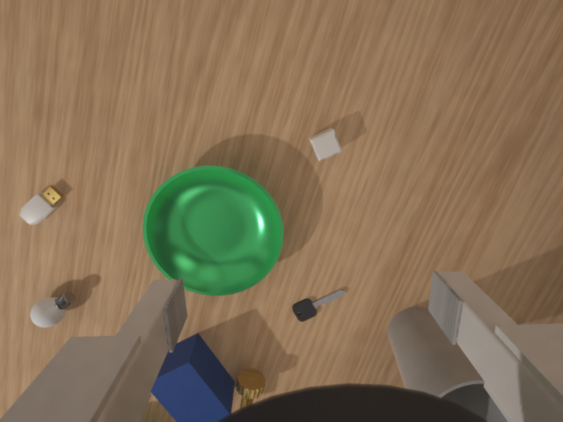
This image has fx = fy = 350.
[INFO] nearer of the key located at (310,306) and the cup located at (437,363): cup
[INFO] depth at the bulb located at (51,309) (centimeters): 30.6
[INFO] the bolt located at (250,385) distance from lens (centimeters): 33.7
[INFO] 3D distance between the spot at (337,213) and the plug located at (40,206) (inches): 9.9
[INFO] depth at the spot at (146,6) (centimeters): 25.5
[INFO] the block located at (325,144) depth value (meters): 0.275
